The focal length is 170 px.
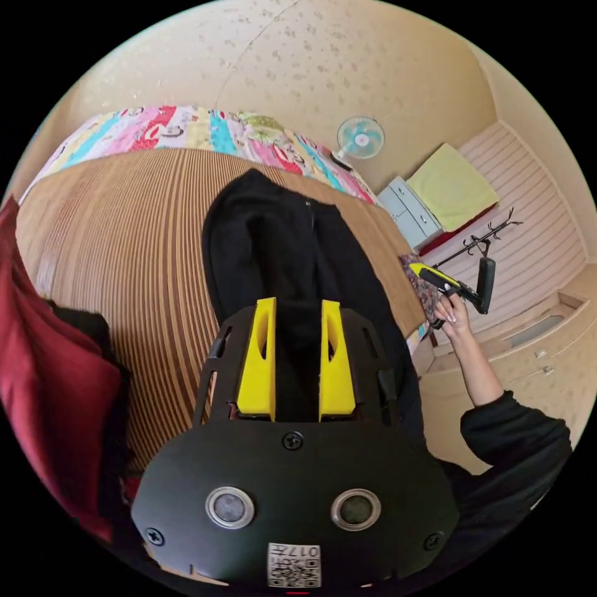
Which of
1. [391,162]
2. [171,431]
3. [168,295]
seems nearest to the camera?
[171,431]

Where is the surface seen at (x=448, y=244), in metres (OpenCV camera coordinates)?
(2.233, -0.920, 2.012)

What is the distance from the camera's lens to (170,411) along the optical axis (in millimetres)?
205

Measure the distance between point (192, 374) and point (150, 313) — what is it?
13.4 centimetres

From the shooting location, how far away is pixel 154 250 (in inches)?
11.34

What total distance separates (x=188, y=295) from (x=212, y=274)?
66 mm

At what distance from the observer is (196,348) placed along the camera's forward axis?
0.274 m

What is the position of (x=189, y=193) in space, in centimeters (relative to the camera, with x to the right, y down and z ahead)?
(-32.4, -32.6, 38.9)

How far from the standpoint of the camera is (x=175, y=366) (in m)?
0.241

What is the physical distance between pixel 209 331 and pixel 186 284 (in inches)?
4.22

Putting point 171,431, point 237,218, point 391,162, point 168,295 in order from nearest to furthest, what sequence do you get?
1. point 171,431
2. point 168,295
3. point 237,218
4. point 391,162

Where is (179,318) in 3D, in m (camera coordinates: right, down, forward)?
(-0.223, 0.024, 0.276)

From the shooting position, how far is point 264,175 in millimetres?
570

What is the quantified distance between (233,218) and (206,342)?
0.327 m

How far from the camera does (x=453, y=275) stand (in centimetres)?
205.1

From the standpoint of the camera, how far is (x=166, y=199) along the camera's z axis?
1.114ft

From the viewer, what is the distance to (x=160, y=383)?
0.707ft

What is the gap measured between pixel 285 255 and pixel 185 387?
0.378 m

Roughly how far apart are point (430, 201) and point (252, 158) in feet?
8.097

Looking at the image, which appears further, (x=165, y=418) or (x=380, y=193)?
(x=380, y=193)

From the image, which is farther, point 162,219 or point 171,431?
point 162,219

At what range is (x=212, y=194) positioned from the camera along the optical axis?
1.423 ft
